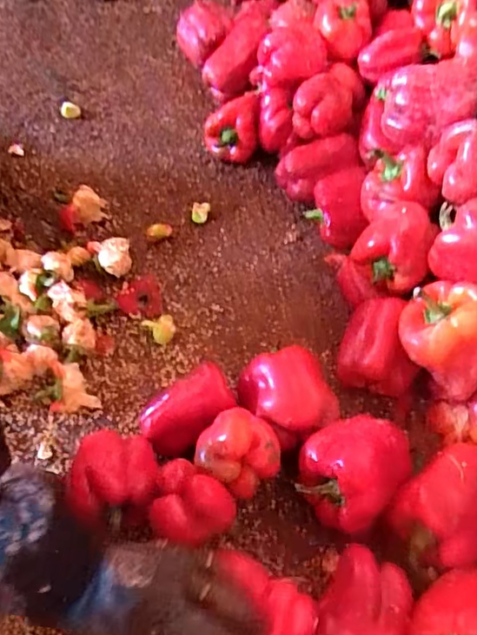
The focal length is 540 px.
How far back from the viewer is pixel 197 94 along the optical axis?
1.06 m

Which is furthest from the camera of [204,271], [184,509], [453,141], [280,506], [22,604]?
[204,271]

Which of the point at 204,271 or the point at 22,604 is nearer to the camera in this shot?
the point at 22,604

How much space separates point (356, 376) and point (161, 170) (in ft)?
1.61

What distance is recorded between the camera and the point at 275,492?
0.58 meters

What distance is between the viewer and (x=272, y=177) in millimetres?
881

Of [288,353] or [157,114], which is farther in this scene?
[157,114]

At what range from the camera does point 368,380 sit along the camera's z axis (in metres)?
0.65

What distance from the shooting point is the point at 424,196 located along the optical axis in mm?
695

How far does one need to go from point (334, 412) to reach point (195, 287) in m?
0.30

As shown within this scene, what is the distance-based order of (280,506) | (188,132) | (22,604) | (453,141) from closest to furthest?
(22,604) < (280,506) < (453,141) < (188,132)

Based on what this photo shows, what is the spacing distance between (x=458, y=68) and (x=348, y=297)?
0.33m

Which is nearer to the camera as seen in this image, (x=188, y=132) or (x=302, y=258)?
(x=302, y=258)

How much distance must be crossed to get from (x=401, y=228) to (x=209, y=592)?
45.1 cm

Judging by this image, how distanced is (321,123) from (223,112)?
16.3 centimetres

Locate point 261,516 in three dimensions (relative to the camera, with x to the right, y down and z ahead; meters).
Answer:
(0.025, 0.220, 0.560)

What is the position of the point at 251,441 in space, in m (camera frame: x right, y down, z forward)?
(0.013, 0.125, 0.520)

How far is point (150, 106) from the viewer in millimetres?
1078

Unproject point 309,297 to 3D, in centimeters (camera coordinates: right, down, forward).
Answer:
(9.8, -1.9, 75.8)

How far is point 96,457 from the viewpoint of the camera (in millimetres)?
511

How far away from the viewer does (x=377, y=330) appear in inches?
25.57

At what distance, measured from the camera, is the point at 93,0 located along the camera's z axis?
1253mm

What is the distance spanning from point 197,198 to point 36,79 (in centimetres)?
46.4
